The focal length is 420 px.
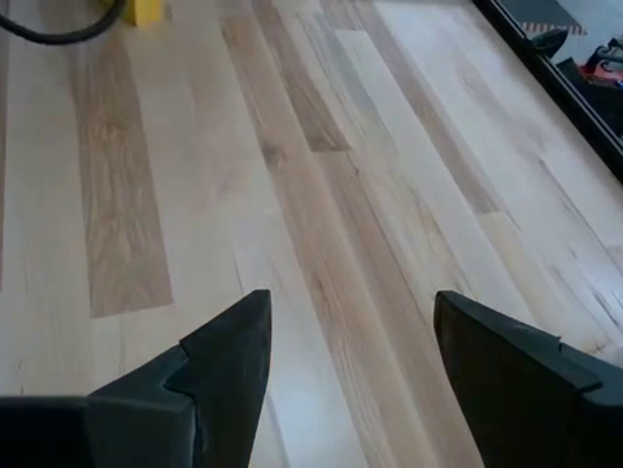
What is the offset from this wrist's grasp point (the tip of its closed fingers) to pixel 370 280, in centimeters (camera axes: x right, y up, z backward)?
(3.0, -1.5, -20.1)

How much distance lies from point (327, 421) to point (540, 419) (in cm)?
20.1

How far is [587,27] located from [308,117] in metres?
3.373

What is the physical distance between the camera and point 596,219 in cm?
41.9

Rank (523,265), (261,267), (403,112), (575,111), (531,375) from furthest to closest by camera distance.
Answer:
(575,111) → (403,112) → (523,265) → (261,267) → (531,375)

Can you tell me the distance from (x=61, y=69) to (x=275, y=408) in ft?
1.026

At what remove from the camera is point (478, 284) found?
1.095 ft

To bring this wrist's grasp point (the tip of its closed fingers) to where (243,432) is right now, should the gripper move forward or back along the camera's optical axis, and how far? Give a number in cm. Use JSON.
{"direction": "back", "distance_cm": 2.7}

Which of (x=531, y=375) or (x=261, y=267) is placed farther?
(x=261, y=267)

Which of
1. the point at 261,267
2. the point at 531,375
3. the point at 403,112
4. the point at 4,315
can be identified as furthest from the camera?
the point at 403,112

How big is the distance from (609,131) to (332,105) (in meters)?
0.338

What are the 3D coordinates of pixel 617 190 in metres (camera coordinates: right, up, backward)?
(0.341, 0.049, -0.458)

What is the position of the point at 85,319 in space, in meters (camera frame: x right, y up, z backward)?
(-0.131, -0.049, -0.245)

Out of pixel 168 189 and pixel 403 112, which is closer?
pixel 168 189

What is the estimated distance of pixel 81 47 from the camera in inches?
14.34

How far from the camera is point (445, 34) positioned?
54.9 cm

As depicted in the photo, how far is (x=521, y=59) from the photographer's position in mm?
566

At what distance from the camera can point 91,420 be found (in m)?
0.037

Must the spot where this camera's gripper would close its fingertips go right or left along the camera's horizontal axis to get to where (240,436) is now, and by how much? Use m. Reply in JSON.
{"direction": "left", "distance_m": 0.027}

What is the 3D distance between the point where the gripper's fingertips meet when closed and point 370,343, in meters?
0.183

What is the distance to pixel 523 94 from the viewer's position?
1.700 ft

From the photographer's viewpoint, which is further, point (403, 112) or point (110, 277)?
point (403, 112)

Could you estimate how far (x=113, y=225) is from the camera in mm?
282

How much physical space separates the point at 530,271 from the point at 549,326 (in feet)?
0.166

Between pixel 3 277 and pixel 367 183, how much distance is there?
0.264 m

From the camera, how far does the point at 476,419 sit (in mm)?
87

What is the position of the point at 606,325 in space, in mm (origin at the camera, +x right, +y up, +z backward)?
(249, -77, -345)
